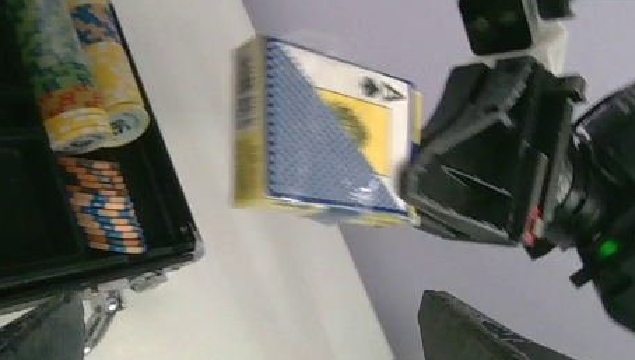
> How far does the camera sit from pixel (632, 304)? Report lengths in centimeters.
about 39 cm
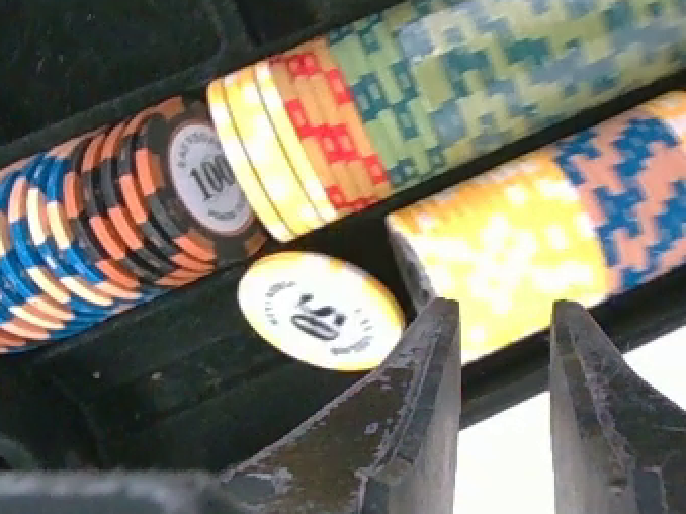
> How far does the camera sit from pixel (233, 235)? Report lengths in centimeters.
about 21 cm
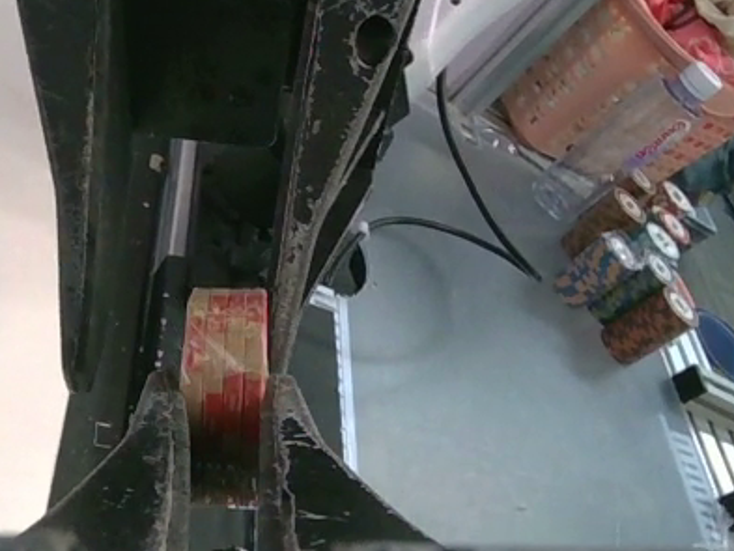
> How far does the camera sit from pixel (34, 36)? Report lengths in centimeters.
about 15 cm
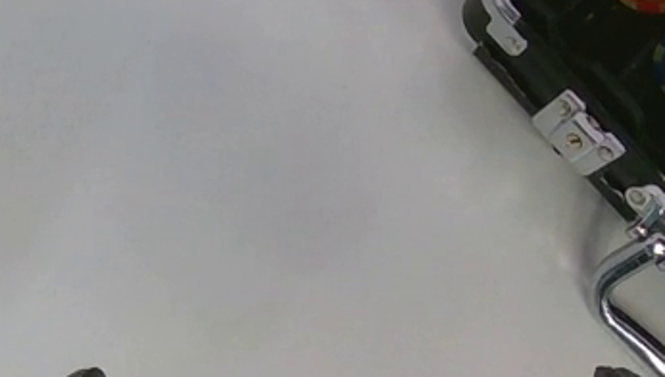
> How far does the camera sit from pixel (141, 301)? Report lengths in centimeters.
about 25 cm
